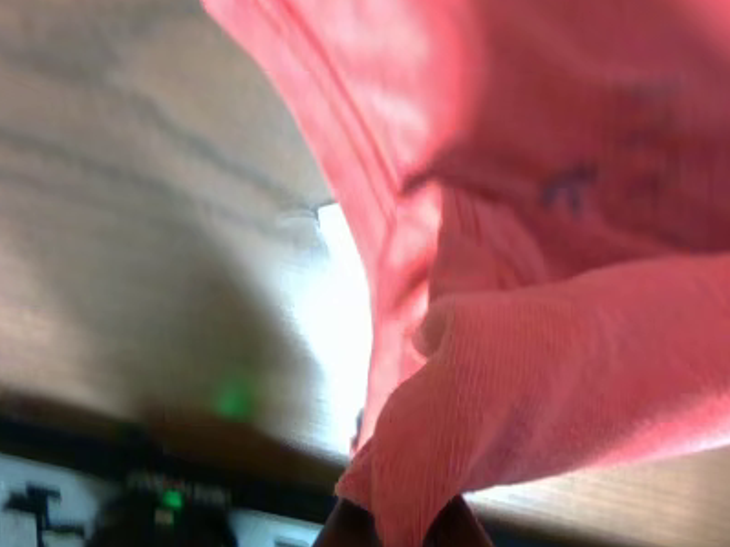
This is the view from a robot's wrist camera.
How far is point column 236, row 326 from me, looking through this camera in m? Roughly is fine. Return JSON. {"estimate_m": 0.25}
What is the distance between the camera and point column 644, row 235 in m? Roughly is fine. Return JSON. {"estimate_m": 0.21}
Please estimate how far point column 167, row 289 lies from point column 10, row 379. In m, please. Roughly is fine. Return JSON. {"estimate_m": 0.09}
